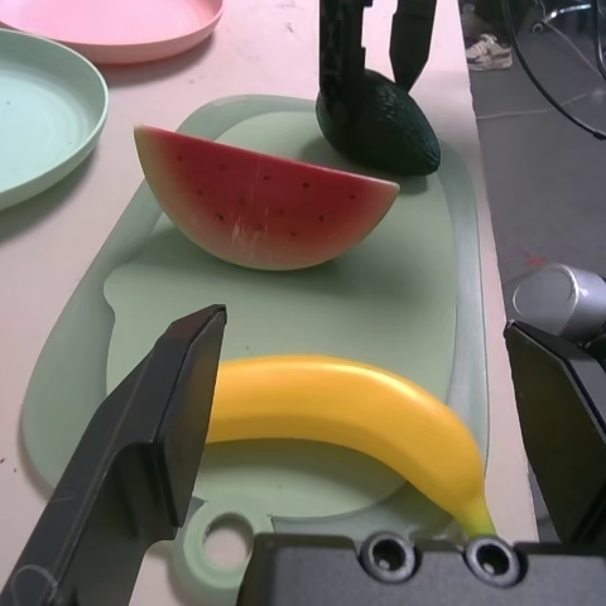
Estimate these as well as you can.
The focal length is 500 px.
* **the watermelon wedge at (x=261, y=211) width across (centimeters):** 5.9
